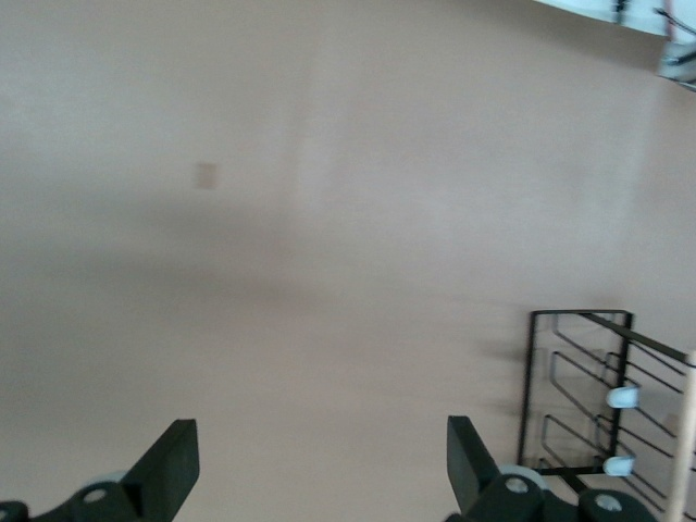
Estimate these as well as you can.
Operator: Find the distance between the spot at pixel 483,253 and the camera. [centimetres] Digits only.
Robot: 51.8
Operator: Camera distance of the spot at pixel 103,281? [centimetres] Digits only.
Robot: 49.3
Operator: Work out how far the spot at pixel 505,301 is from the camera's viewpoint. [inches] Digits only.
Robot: 20.9
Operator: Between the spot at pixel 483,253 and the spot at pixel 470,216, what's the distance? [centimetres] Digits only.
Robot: 4.9
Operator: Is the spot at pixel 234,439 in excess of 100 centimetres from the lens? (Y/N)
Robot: N
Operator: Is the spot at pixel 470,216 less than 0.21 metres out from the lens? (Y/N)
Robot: N
